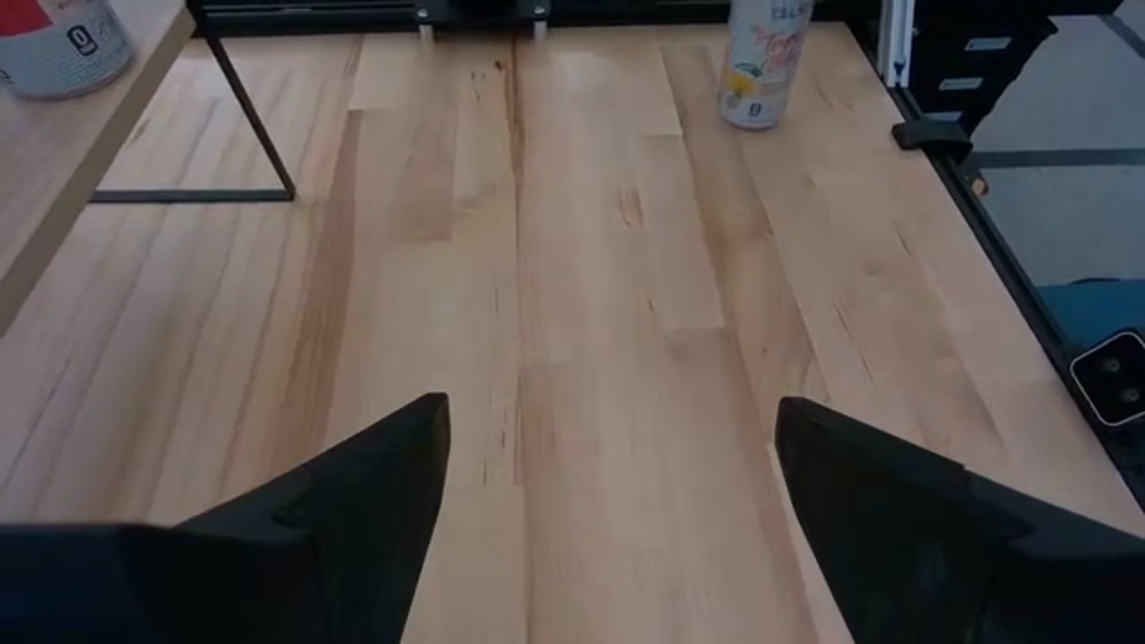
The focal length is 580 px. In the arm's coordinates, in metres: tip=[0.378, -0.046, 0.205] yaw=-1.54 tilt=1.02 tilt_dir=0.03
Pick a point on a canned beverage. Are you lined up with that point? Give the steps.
Canned beverage: at (770, 33)
Where the gripper would land if lowered straight down: (597, 639)
Gap right in the picture: about 0.132 m
Gap up in the picture: about 0.377 m
Picture right, in the arm's axes = (cos(yaw), sin(yaw)) = (cos(-1.54), sin(-1.54)) = (0.031, -1.000)
Picture up, in the arm's axes = (-sin(yaw), cos(yaw)) = (1.000, 0.031)
Move = gap right * picture right + gap up * picture up = 0.132 * (0.031, -1.000) + 0.377 * (1.000, 0.031) = (0.381, -0.120) m
New position = tip + move = (0.378, -0.046) + (0.381, -0.120) = (0.759, -0.166) m
Length of the move = sqrt(0.381^2 + (-0.120)^2) = 0.399 m
Lined up (within 0.02 m)? 0.399 >= 0.02, so no
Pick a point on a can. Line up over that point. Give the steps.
Can: at (65, 45)
Where the gripper would land if lowered straight down: (597, 639)
Gap right in the picture: about -0.224 m
Gap up in the picture: about 0.189 m
Picture right, in the arm's axes = (cos(yaw), sin(yaw)) = (cos(-1.54), sin(-1.54)) = (0.031, -1.000)
Picture up, in the arm's axes = (-sin(yaw), cos(yaw)) = (1.000, 0.031)
Move = gap right * picture right + gap up * picture up = -0.224 * (0.031, -1.000) + 0.189 * (1.000, 0.031) = (0.182, 0.230) m
New position = tip + move = (0.378, -0.046) + (0.182, 0.230) = (0.560, 0.184) m
Length of the move = sqrt(0.182^2 + 0.230^2) = 0.293 m
Lined up to begin with (within 0.02 m)? 0.293 >= 0.02, so no
